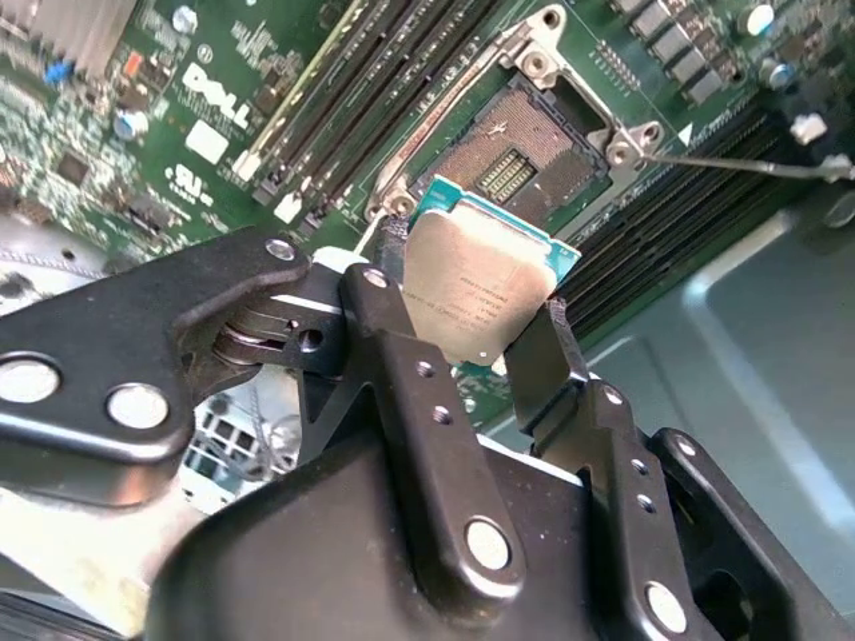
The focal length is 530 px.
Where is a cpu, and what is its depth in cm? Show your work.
Location: (484, 281)
Endpoints: (405, 244), (533, 316)
Apparent size = sqrt((533 - 405)**2 + (316 - 244)**2) = 147 px
True size ~ 4.1 cm
Depth = focal length * true size / apparent size = 530 * 4.1 / 147 = 14.8 cm
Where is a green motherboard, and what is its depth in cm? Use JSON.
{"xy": [132, 146], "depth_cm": 20.3}
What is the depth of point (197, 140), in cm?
20.1
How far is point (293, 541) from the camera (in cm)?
5.8
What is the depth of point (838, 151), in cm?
18.1
